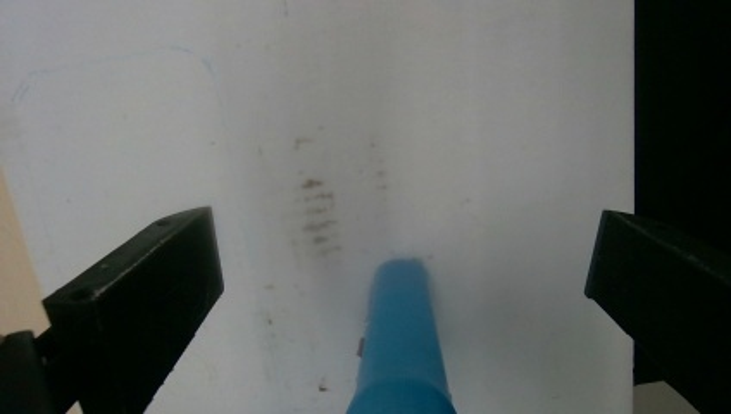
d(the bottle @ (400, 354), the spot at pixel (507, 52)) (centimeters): 22
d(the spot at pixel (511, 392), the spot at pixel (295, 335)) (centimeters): 19
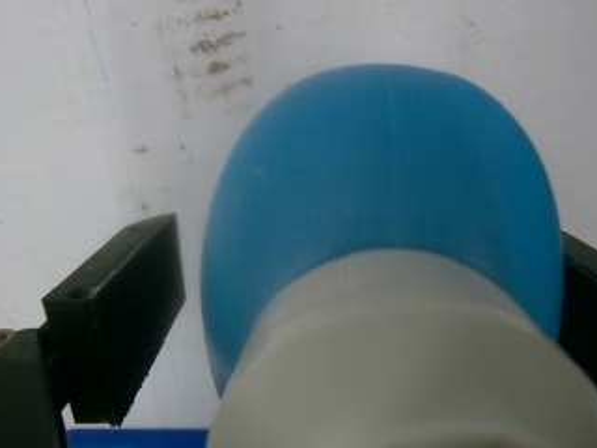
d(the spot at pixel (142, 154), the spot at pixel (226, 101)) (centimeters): 5
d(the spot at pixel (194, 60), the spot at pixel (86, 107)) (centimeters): 6
